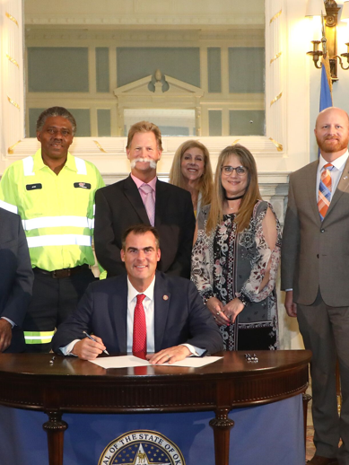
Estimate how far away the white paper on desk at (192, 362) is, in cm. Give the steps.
Opposite edges: (163, 364), (221, 358)
Actual size ≈ 22.5 cm
Apparent size = √((221 - 163)² + (364 - 358)²) = 58 px
Focal length ≈ 780 px
Depth = focal length · actual size / apparent size = 780 · 22.5 / 58 = 302.6 cm
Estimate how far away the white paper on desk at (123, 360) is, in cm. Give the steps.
Opposite edges: (94, 363), (148, 360)
Actual size ≈ 20.9 cm
Apparent size = √((148 - 94)² + (363 - 360)²) = 54 px
Depth = focal length · actual size / apparent size = 780 · 20.9 / 54 = 301.9 cm
